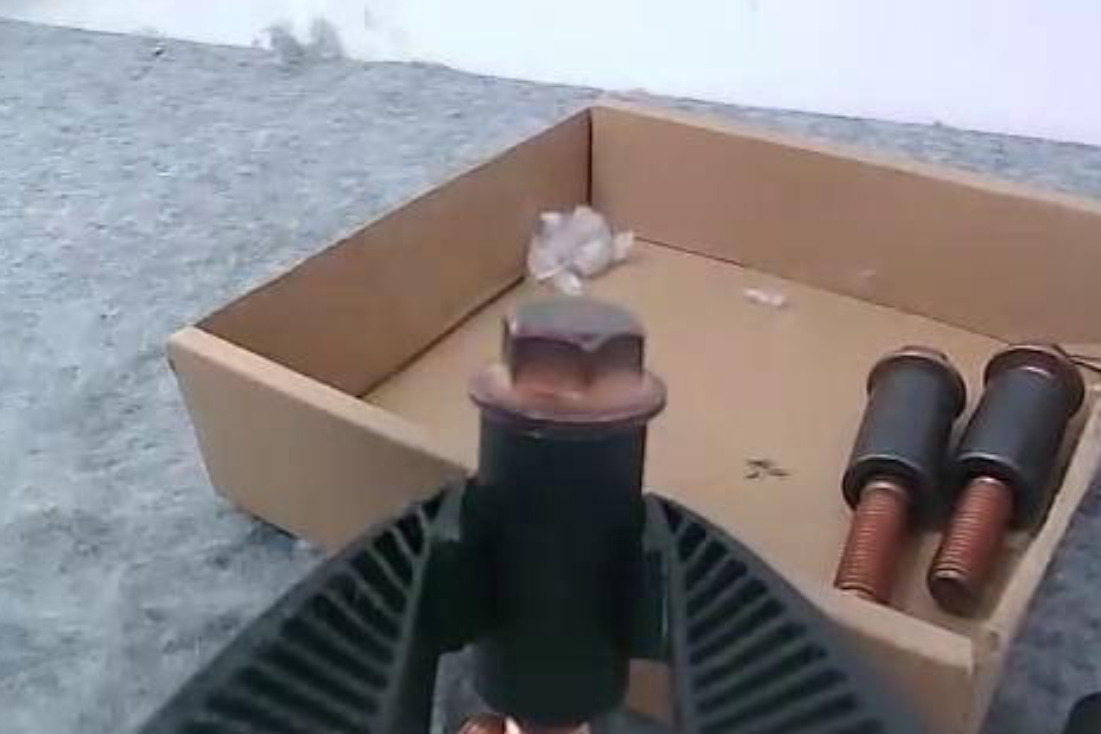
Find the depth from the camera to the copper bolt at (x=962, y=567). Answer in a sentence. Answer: That's 194 millimetres.
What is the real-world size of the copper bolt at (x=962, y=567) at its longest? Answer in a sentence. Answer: It's about 28 millimetres long.
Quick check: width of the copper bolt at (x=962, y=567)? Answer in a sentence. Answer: That'd be about 10 millimetres.
